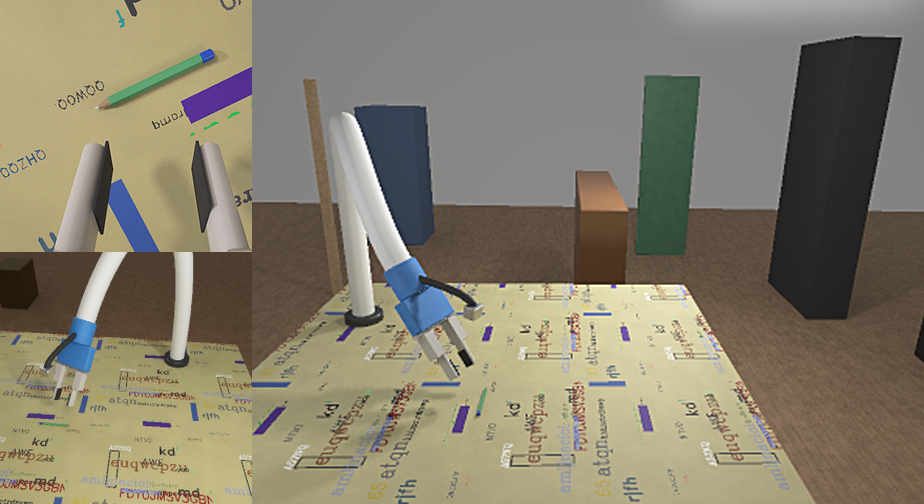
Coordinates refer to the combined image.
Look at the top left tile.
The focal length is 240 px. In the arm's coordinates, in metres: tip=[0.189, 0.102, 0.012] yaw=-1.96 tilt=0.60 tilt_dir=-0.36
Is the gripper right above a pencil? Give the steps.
Pencil: at (157, 79)
Going straight down, the gripper lands at: (153, 137)
Offset right in the picture ≈ 0.003 m
Offset up in the picture ≈ 0.041 m
Picture right, in the arm's axes = (cos(yaw), sin(yaw)) = (cos(-1.96), sin(-1.96)) = (-0.379, -0.925)
Picture up, in the arm's axes = (-sin(yaw), cos(yaw)) = (0.925, -0.379)
Move = offset right × picture right + offset up × picture up = 0.003 × (-0.379, -0.925) + 0.041 × (0.925, -0.379) = (0.037, -0.018) m
New position = tip + move = (0.189, 0.102) + (0.037, -0.018) = (0.226, 0.084) m
Length of the move = √(0.037² + (-0.018)²) = 0.041 m
Lined up (within 0.02 m)? 0.041 ≥ 0.02, so no
